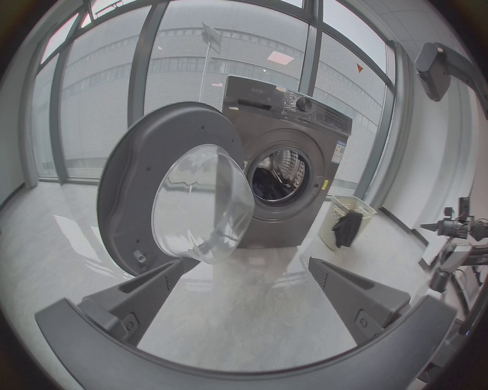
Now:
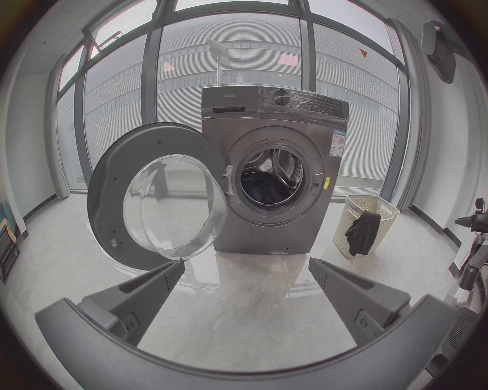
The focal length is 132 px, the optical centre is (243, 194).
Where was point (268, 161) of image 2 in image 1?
[268, 158]
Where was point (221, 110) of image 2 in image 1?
[245, 103]
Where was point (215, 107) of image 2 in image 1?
[241, 99]
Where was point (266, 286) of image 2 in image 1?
[268, 278]
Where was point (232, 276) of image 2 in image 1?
[235, 271]
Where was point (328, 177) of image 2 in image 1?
[326, 180]
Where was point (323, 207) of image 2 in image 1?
[318, 205]
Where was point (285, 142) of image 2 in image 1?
[298, 145]
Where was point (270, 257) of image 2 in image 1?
[267, 251]
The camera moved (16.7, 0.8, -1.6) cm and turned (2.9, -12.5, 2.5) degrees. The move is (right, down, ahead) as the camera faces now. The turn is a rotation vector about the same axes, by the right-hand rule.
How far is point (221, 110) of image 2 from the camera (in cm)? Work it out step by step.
Same point in image 1: (245, 103)
Lens distortion: too large to triangulate
Depth ≈ 42.7 cm
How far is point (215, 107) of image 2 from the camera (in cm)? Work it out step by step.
Same point in image 1: (241, 99)
Lens distortion: too large to triangulate
Depth ≈ 41.5 cm
